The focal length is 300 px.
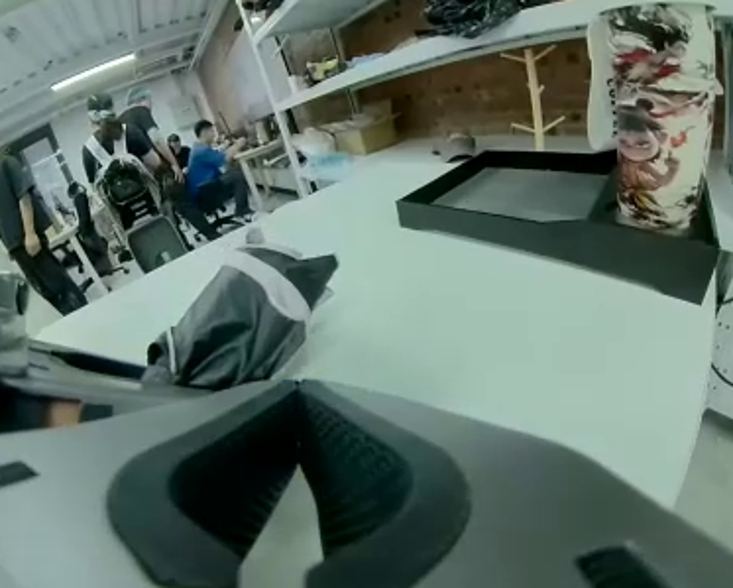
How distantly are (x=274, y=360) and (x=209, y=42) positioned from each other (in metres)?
5.158

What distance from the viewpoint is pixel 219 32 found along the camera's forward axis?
262.7 centimetres

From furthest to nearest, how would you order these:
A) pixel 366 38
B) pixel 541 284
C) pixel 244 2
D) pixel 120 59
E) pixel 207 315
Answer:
pixel 120 59
pixel 366 38
pixel 244 2
pixel 541 284
pixel 207 315

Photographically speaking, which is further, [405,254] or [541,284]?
[405,254]

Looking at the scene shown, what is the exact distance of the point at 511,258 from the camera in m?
0.259

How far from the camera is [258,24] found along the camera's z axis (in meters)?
1.205

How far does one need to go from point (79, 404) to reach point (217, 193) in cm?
296.2

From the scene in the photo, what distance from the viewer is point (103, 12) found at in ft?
4.909

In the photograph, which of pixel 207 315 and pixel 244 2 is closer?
pixel 207 315

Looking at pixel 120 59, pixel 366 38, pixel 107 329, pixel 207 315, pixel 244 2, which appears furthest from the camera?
pixel 120 59

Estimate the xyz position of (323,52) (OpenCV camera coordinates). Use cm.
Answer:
(-25.1, -174.7, 171.1)

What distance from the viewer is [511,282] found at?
0.237 metres

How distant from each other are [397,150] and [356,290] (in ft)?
4.500

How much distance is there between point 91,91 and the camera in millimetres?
2723

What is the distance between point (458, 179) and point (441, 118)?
1.330m

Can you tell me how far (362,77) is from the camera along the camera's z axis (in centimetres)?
89.7

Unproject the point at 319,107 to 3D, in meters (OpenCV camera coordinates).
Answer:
(-0.344, -1.520, 2.101)

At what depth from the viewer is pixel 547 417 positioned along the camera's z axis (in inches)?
5.92

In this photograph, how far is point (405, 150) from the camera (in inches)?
54.38

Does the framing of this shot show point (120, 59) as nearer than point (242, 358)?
No

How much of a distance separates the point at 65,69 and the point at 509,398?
5.141 meters

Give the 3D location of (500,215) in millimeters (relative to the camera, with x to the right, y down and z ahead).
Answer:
(123, -67, 259)

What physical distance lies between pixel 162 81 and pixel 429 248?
5749mm
